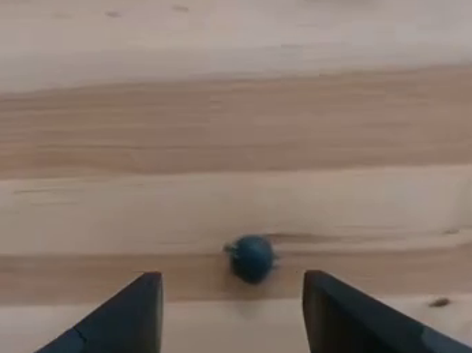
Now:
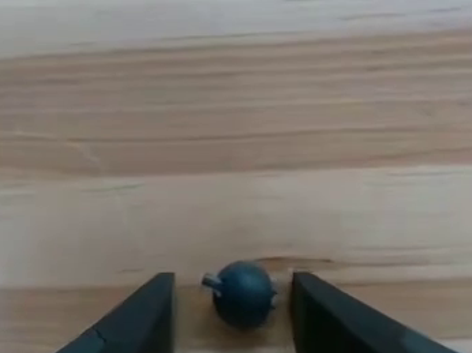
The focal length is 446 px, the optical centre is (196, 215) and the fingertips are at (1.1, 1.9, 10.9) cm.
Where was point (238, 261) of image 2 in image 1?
[248, 234]
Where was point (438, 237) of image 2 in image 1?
[393, 220]
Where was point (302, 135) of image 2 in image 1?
[292, 145]
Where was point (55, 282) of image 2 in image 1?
[113, 251]
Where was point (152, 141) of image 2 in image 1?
[182, 148]
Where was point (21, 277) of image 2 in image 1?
[87, 247]
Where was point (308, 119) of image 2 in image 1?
[296, 133]
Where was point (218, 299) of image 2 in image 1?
[236, 260]
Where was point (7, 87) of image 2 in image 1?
[79, 108]
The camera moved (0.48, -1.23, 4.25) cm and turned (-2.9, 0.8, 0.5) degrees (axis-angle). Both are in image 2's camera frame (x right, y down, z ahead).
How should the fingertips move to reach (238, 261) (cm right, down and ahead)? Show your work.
In image 1: (248, 234)
Lens distortion: small
With the camera's turn undone = (248, 234) rotated by (2.9, -0.8, -0.5) degrees = (242, 211)
Disparity in y = 211 - 261 = -50 px
Pixels from centre = 211 - 215 = -4 px
Depth = (focal length · move down - pixels from centre · move ahead) / disparity = (446 · (-1.23) - (-4) · 4.25) / (-50) = (-548.58 - (-17)) / (-50) = -531.58 / (-50) = 10.6 cm
Right of the camera = (x - centre x) · depth / focal length = (238 - 196) · 10.6 / 446 = 1.0 cm
Down from the camera = (y - centre y) · depth / focal length = (261 - 215) · 10.6 / 446 = 1.1 cm
From the fingertips = (right, down, depth) - fingertips = (1.0, 1.1, 10.6) - (1.1, 1.9, 10.9) = (-0.1, -0.8, -0.3) cm
Between the fingers? yes
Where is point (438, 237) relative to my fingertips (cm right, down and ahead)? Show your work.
In image 1: (393, 220)
Lens distortion: small
With the camera's turn undone = (393, 220) rotated by (2.9, -0.8, -0.5) degrees = (386, 196)
Disparity in x = 386 - 438 = -52 px
Pixels from centre = 386 - 196 = 190 px
Depth = (focal length · move right - pixels from centre · move ahead) / disparity = (446 · 0.48 - 190 · 4.25) / (-52) = (214.08 - 807.5) / (-52) = -593.42 / (-52) = 11.4 cm
Right of the camera = (x - centre x) · depth / focal length = (438 - 196) · 11.4 / 446 = 6.2 cm
Down from the camera = (y - centre y) · depth / focal length = (237 - 215) · 11.4 / 446 = 0.6 cm
From the fingertips = (right, down, depth) - fingertips = (6.2, 0.6, 11.4) - (1.1, 1.9, 10.9) = (5.1, -1.3, 0.5) cm
Between the fingers? no
